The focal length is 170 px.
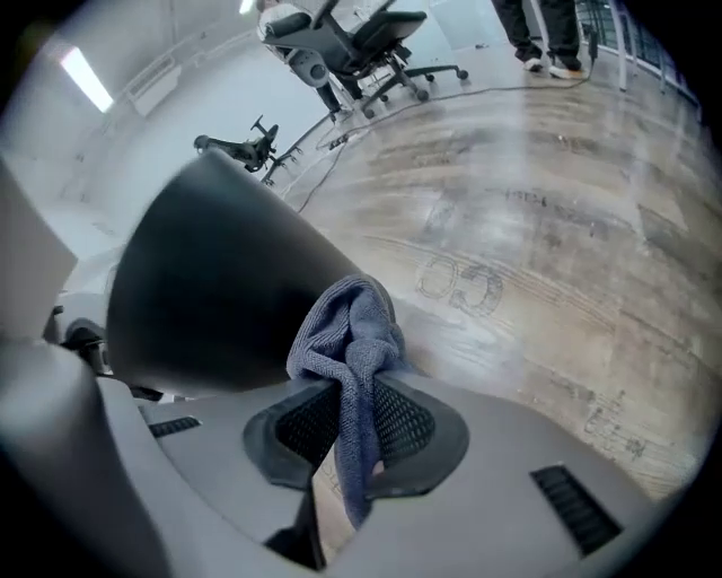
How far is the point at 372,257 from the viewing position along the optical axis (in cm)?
30.8

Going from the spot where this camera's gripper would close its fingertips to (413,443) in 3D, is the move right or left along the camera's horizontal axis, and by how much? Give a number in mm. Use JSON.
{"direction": "right", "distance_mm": 31}

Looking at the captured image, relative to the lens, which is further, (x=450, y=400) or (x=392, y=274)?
(x=392, y=274)

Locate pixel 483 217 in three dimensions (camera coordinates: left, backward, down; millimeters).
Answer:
(-187, -213, -106)

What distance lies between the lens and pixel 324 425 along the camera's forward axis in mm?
77

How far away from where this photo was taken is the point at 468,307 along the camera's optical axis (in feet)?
0.606

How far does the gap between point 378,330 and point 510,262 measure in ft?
0.645

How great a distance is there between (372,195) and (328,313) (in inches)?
15.13

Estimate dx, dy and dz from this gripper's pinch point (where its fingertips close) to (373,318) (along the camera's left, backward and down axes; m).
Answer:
(-0.017, -0.003, -0.033)

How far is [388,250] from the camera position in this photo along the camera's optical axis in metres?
0.294

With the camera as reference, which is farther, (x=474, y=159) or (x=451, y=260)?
(x=474, y=159)

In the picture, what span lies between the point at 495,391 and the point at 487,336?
0.059 m

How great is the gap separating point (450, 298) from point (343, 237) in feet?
0.896

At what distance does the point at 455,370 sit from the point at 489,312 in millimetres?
78

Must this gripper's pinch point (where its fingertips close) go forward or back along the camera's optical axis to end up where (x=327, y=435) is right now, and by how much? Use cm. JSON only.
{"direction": "back", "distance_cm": 2.6}

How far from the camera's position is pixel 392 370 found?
0.103 m

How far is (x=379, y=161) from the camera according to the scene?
46.2 centimetres

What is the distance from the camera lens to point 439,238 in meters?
0.244

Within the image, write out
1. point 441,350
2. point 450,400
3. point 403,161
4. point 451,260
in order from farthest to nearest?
1. point 403,161
2. point 451,260
3. point 441,350
4. point 450,400

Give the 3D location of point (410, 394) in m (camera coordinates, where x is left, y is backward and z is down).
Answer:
(-0.024, -0.069, 0.049)

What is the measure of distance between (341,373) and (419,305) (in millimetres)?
161

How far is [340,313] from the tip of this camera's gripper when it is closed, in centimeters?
3.7

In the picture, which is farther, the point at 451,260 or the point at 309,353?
the point at 451,260

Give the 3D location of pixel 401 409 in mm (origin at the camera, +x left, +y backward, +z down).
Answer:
(-20, -70, 58)

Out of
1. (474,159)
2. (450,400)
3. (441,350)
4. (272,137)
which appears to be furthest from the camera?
(272,137)

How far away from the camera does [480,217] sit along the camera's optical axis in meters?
0.216

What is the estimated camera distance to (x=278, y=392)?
0.071m
